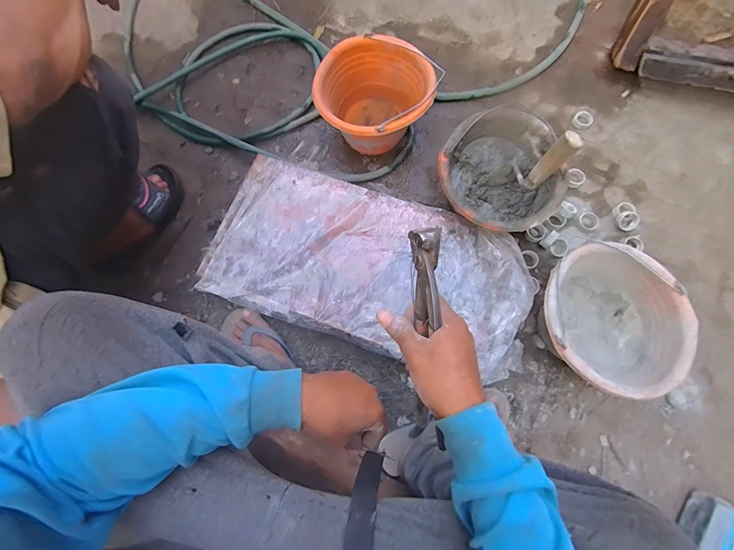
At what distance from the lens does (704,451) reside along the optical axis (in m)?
0.708

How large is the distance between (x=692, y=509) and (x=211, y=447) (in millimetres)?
857

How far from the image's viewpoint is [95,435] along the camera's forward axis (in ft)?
0.996

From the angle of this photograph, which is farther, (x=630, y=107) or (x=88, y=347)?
(x=630, y=107)

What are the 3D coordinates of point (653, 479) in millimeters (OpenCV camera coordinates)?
(556, 397, 698)

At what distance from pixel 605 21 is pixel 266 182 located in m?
1.001

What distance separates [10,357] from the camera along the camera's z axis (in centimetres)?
33.8

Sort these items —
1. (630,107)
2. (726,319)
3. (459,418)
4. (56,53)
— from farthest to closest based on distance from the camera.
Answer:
1. (630,107)
2. (726,319)
3. (56,53)
4. (459,418)

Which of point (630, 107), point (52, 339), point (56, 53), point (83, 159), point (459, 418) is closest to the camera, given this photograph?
point (459, 418)

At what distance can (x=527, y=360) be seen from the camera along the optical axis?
0.760m

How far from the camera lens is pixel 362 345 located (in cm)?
73.4

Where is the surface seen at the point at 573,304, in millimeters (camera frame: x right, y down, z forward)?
(426, 62, 742)

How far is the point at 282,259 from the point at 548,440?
2.140 ft

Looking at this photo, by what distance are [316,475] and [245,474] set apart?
0.258 meters

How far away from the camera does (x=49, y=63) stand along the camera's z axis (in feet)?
1.240

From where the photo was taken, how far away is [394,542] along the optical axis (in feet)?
1.096

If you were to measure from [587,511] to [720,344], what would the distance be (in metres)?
0.708

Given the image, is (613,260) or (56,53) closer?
(56,53)

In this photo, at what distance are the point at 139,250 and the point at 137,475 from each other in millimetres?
657

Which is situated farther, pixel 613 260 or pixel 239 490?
pixel 613 260

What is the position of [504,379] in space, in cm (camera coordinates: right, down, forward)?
(28.7, 21.9, 75.1)

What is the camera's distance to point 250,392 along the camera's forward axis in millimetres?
332

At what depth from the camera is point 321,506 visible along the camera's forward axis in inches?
13.95
